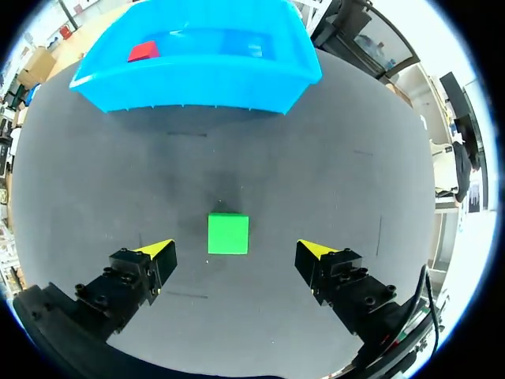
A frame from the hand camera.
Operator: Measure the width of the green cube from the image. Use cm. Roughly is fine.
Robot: 3
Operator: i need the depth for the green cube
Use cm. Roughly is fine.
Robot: 11
